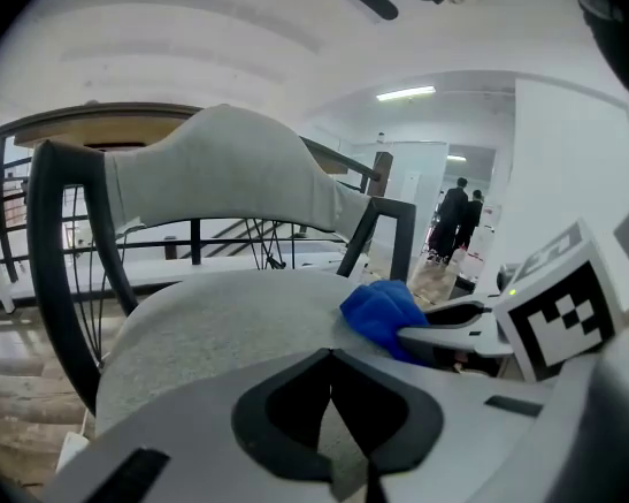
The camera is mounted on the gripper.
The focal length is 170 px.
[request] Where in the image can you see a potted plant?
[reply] This photo doesn't show any potted plant.
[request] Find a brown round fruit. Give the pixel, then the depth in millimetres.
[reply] No brown round fruit in view, so I can't say.
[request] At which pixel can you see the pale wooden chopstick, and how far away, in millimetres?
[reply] I can't answer that: there isn't a pale wooden chopstick in the photo.
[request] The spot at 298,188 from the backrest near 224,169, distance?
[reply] They're about 179 mm apart.
